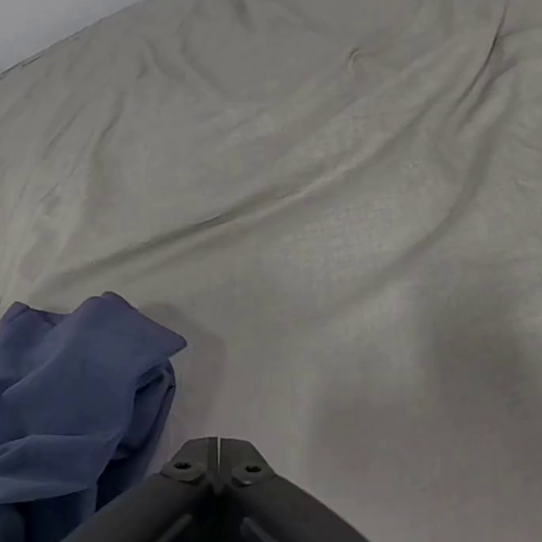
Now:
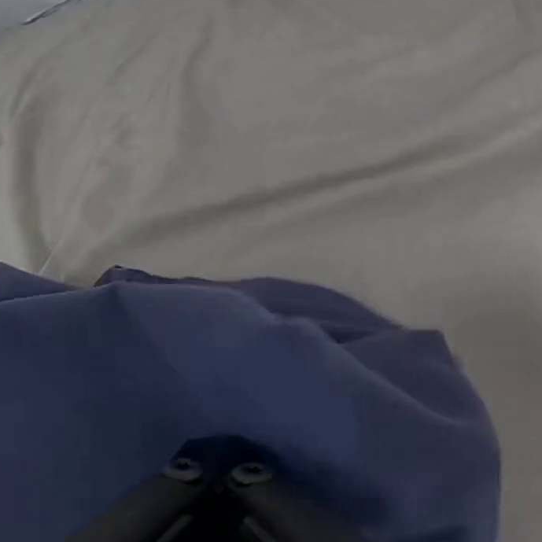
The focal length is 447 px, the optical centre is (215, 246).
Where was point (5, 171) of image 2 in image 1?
out of view
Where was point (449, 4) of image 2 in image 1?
[304, 61]
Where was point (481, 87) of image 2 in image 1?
[306, 139]
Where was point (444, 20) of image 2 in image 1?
[295, 79]
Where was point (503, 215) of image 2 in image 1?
[299, 243]
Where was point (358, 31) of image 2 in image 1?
[227, 97]
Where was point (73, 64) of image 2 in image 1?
[16, 137]
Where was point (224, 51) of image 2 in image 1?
[128, 124]
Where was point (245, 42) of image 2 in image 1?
[144, 115]
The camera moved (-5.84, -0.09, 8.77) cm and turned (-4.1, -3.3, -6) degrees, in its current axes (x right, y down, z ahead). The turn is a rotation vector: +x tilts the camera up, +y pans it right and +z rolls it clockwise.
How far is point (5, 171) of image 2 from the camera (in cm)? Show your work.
Match in image 1: out of view, so can't triangulate
Depth by eye ~ 38.5 cm
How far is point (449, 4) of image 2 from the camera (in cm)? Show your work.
Match in image 1: (304, 61)
Lens distortion: too large to triangulate
Depth by eye ~ 28.7 cm
